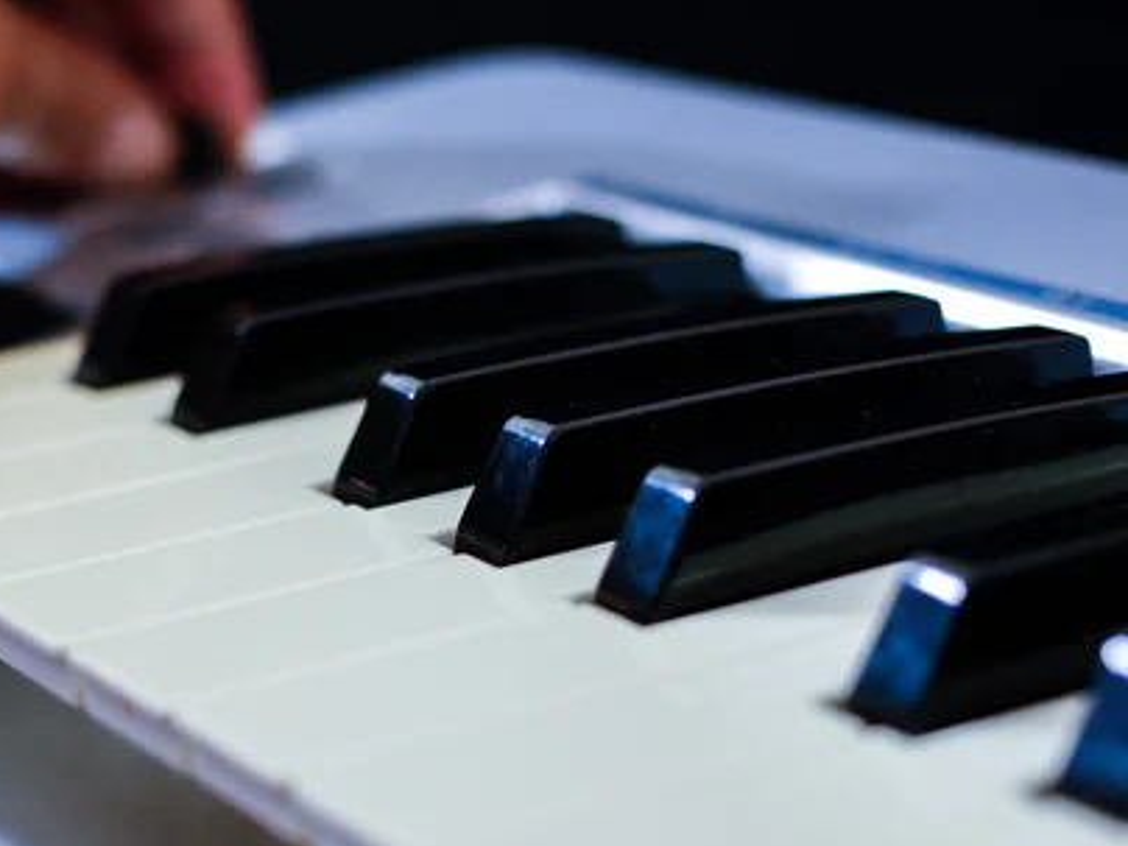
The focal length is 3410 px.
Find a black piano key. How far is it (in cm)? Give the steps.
Pixel: (741, 423)
Endpoints: (462, 517), (1081, 339)
Size in pixels = √((1081 - 462)² + (517 - 339)²) = 644 px
Real size ≈ 6.0 cm
Depth = focal length × real size / size in pixels = 3410 × 6.0 / 644 = 31.8 cm
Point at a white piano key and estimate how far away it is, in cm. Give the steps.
Pixel: (584, 727)
Endpoints: (294, 794), (869, 632)
Size in pixels = √((869 - 294)² + (794 - 632)²) = 597 px
Real size ≈ 4.7 cm
Depth = focal length × real size / size in pixels = 3410 × 4.7 / 597 = 26.8 cm
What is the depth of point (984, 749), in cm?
26.7
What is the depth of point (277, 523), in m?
0.32
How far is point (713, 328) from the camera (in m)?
0.34
